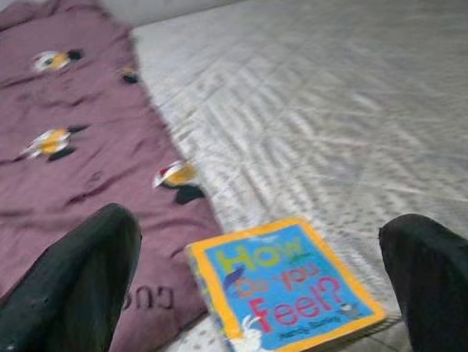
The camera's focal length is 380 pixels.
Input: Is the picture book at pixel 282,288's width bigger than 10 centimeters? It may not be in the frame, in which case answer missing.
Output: yes
